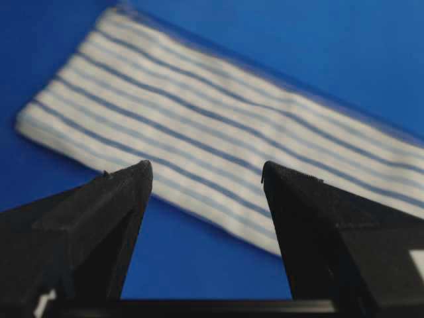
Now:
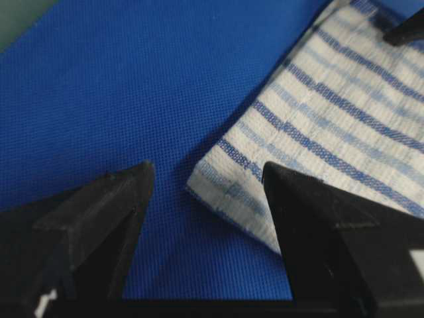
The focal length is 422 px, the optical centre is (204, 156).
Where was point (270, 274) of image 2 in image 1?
[72, 172]
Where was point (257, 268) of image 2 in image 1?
[64, 170]
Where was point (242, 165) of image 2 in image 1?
[52, 114]
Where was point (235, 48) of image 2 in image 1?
[48, 46]
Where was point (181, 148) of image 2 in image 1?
[14, 109]
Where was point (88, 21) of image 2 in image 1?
out of view
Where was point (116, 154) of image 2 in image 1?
out of view
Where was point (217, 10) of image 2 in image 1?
[36, 24]
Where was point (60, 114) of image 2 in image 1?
out of view
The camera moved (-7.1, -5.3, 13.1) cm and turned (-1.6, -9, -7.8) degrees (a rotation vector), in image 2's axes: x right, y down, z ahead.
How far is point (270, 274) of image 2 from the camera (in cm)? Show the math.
In image 1: (72, 172)
Lens distortion: small
With the camera's turn undone = (72, 172) rotated by (1.6, 9, 7.8) degrees = (142, 147)
Parallax in x = 142 − 270 = -128 px
Pixels from centre = 142 − 204 = -62 px
Depth = (focal length × move right − pixels from centre × move ahead) / parallax = (422 × (-7.1) − (-62) × 13.1) / (-128) = (-2996.2 − (-812.2)) / (-128) = -2184 / (-128) = 17.1 cm
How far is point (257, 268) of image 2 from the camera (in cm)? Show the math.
In image 1: (64, 170)
Lens distortion: small
With the camera's turn undone = (64, 170) rotated by (1.6, 9, 7.8) degrees = (135, 144)
Parallax in y = 144 − 268 = -124 px
Pixels from centre = 144 − 156 = -12 px
Depth = (focal length × move down − pixels from centre × move ahead) / parallax = (422 × (-5.3) − (-12) × 13.1) / (-124) = (-2236.6 − (-157.2)) / (-124) = -2079.4 / (-124) = 16.8 cm
